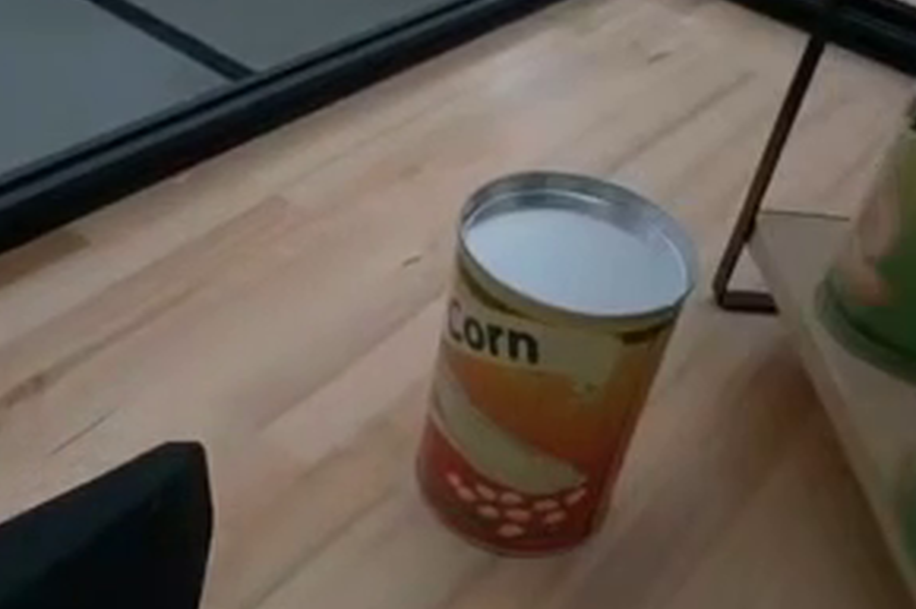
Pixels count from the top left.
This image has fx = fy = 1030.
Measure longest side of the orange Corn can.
About 118 millimetres, I think.
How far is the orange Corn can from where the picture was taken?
Roughly 271 millimetres from the viewpoint.
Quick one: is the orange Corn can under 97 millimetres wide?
yes
